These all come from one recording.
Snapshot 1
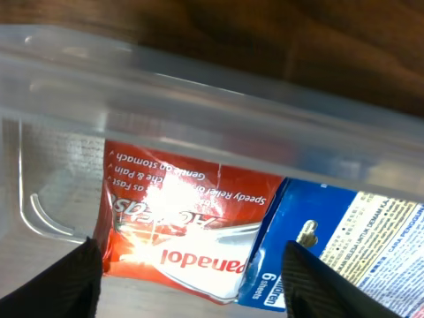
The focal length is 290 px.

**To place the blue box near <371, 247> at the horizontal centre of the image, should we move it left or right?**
Left

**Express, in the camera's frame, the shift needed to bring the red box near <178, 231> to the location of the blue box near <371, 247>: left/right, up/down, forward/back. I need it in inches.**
3.6 in right / 0.6 in down / 1.0 in forward

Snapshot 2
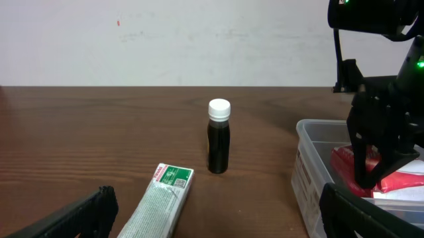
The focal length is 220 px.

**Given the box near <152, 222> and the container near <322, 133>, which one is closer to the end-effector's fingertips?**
The box

